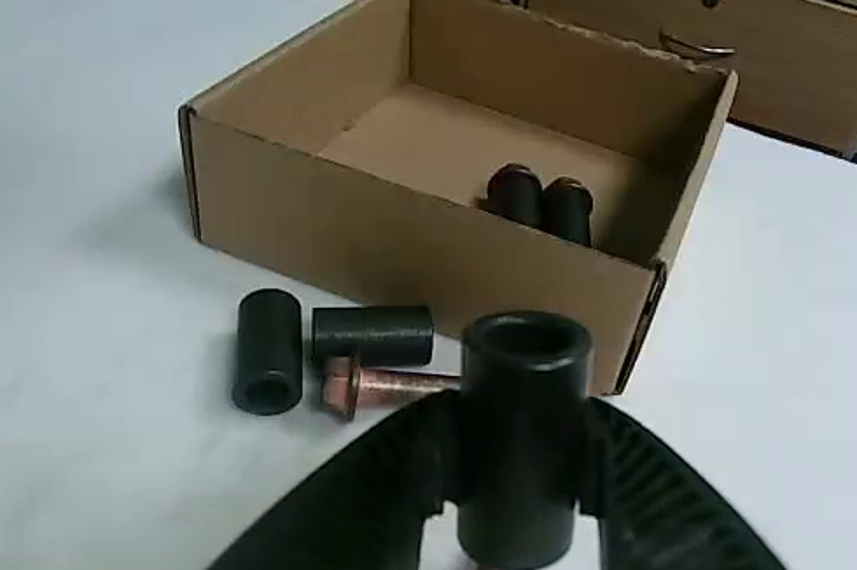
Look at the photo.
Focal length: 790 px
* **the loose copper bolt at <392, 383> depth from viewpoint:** 22.7cm
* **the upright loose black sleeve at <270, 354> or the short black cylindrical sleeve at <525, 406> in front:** the short black cylindrical sleeve
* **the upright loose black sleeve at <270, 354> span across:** 1.8cm
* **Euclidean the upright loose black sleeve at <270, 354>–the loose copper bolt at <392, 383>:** 3.4cm
